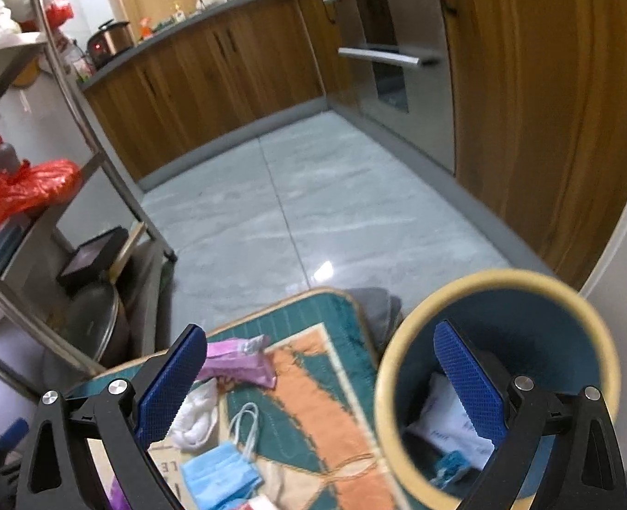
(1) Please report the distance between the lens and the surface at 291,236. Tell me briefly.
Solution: 81.2 cm, roughly.
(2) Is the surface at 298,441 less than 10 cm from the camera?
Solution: no
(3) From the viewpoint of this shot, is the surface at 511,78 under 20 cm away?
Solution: no
